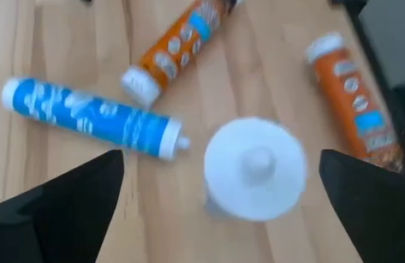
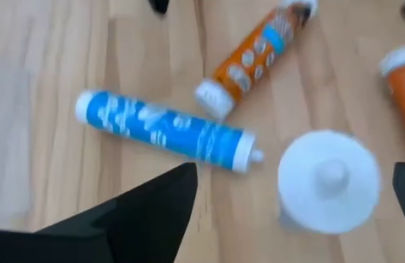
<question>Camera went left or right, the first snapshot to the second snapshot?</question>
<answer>Left</answer>
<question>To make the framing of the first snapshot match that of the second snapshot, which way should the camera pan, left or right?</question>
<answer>Left</answer>
